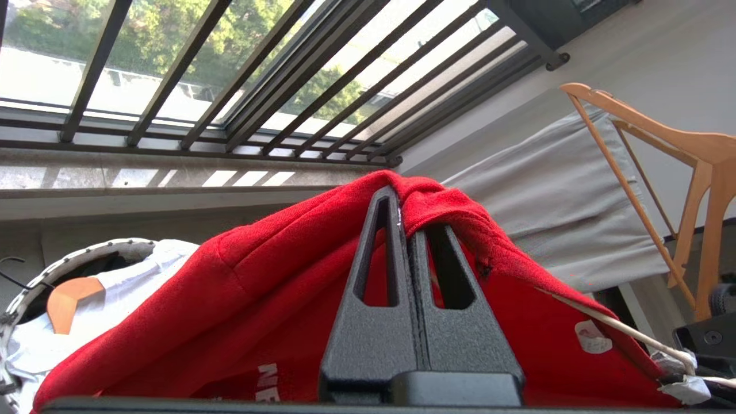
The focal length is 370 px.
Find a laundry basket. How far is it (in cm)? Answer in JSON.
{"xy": [134, 248], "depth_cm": 84.6}
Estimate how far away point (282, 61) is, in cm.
91.5
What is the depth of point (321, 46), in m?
0.829
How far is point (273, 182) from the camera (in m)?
1.275
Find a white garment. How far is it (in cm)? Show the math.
Position in the image: (545, 186)
Opposite edges: (510, 147), (593, 291)
Apparent size = √((593 - 510)² + (291 - 147)²) = 166 px
Physical size ≈ 36.9 cm
Depth = focal length · physical size / apparent size = 370 · 36.9 / 166 = 82.2 cm
